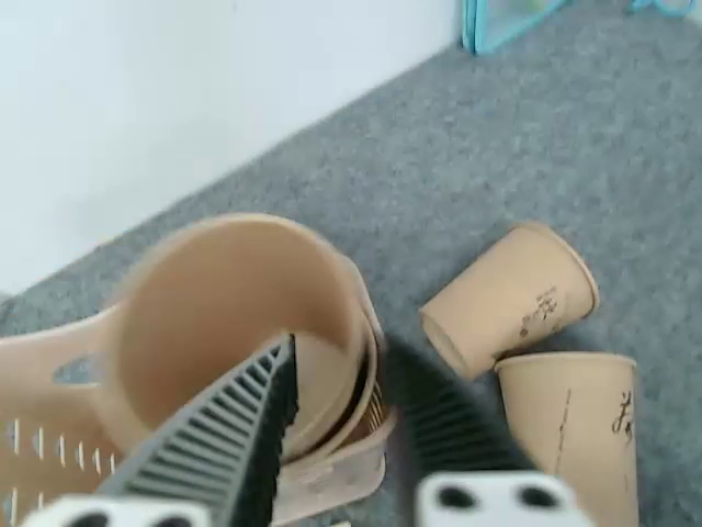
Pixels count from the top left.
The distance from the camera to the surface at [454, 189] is 0.389 m.
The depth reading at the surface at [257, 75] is 0.387 m.
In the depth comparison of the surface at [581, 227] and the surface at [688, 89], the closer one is the surface at [581, 227].
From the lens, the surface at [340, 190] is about 0.396 m away.
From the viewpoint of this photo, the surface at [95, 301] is 0.368 m away.
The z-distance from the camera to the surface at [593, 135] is 0.405 m.
